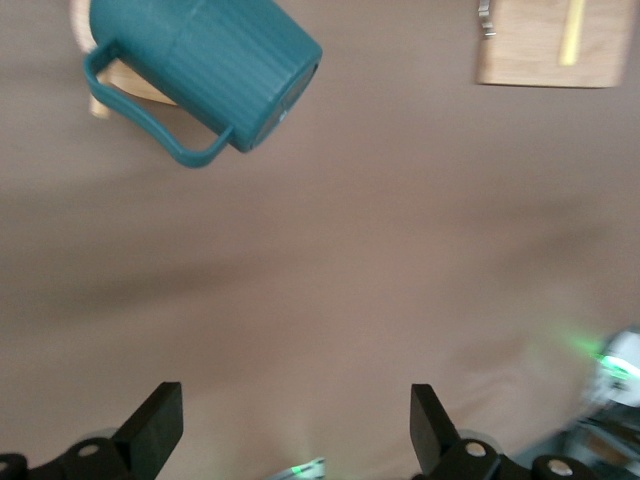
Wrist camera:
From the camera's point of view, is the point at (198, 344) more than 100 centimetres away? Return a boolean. false
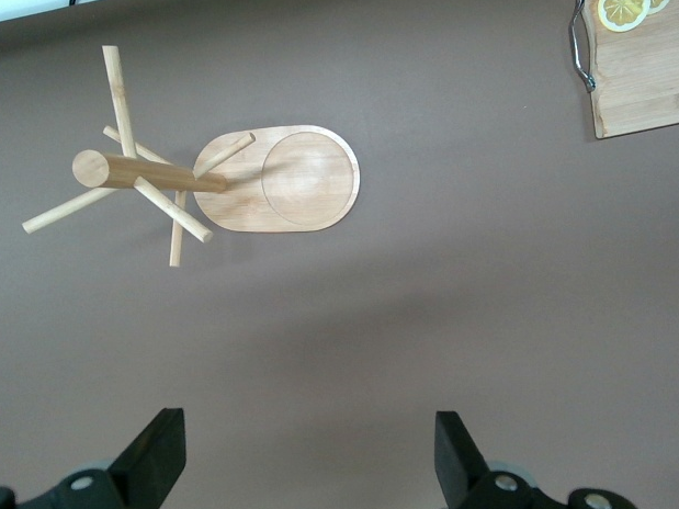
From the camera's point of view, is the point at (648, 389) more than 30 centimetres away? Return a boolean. true
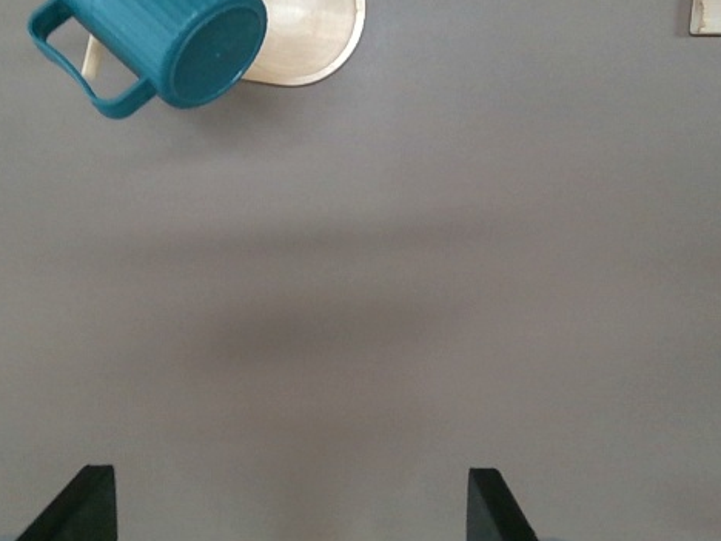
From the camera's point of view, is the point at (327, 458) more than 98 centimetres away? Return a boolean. false
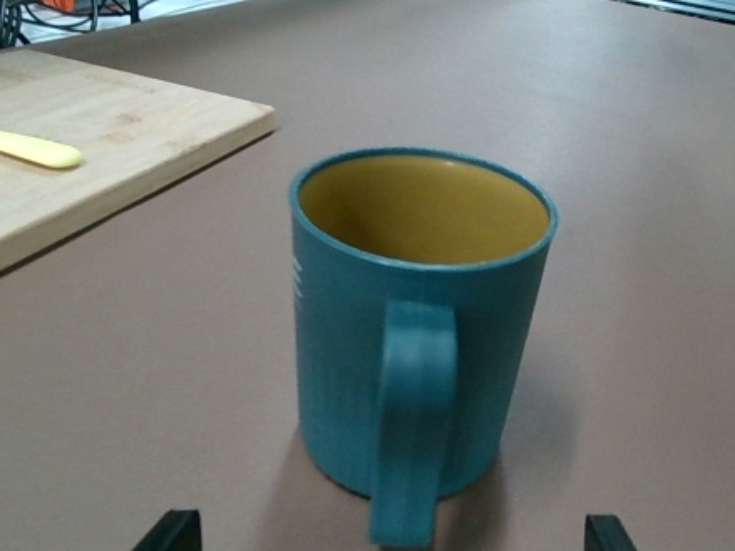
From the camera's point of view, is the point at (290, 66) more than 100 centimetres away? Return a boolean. false
